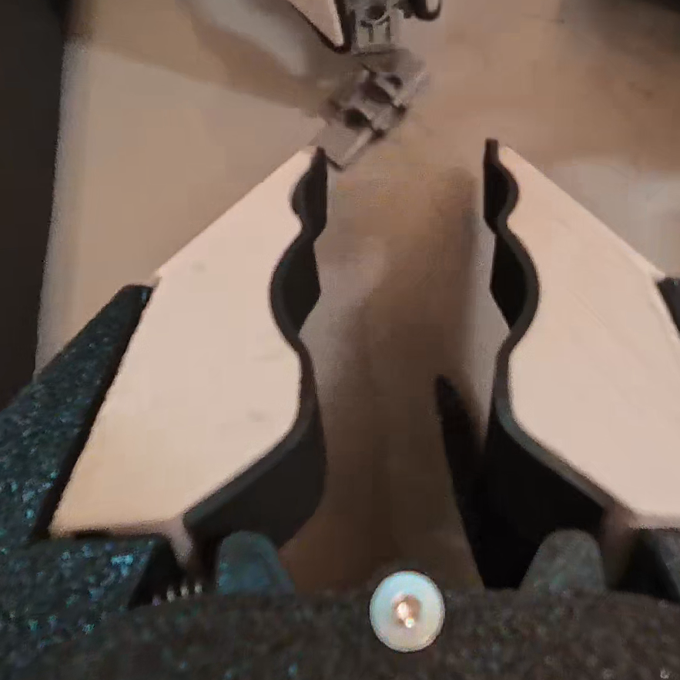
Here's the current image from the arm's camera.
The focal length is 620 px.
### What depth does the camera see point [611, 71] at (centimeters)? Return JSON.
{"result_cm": 15.3}

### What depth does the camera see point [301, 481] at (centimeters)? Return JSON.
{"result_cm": 7.9}

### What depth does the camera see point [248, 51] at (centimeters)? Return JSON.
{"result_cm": 16.6}

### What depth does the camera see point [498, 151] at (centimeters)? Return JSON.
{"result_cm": 12.2}

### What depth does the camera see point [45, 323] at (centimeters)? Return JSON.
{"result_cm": 16.6}

